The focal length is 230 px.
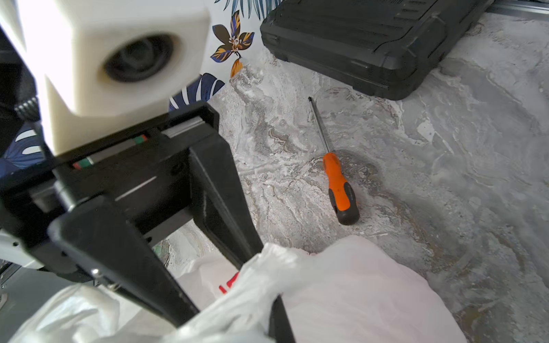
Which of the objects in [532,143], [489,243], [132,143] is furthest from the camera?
[532,143]

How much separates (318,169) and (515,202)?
0.761 feet

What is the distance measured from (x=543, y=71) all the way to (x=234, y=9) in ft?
1.985

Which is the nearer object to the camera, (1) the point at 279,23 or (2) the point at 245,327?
(2) the point at 245,327

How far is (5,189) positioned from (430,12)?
467mm

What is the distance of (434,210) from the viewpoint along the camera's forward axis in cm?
28.8

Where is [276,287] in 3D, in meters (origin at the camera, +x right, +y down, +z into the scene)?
(0.001, 0.043, 0.091)

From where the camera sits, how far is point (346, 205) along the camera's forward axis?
305 millimetres

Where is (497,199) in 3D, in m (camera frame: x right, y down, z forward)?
(0.253, 0.031, 0.268)

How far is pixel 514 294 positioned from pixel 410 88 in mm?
264

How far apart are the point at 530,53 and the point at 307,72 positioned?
338mm

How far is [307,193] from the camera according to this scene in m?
0.372

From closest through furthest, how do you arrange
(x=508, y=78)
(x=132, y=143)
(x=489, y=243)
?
(x=132, y=143) < (x=489, y=243) < (x=508, y=78)

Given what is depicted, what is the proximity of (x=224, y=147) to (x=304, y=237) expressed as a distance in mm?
247

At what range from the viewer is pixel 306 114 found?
17.81 inches

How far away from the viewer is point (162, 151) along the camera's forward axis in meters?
0.111

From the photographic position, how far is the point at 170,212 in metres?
0.130

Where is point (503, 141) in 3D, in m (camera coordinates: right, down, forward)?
(0.283, -0.034, 0.293)

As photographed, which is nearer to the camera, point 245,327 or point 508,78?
point 245,327

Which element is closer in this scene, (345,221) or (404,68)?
(345,221)

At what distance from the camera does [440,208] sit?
0.940 feet

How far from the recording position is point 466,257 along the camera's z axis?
25.5 centimetres

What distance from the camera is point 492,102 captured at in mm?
320
